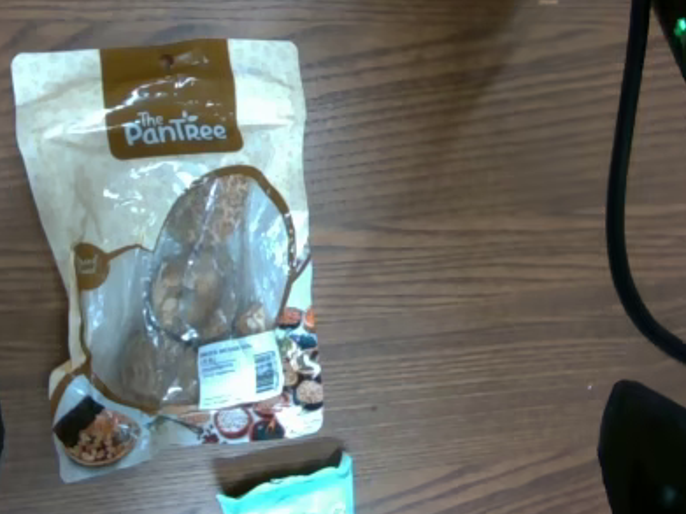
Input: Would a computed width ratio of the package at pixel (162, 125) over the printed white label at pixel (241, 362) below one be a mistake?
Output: yes
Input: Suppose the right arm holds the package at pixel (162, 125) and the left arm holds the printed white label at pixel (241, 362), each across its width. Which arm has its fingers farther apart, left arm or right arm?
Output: right arm
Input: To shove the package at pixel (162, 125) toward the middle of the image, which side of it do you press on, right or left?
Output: left
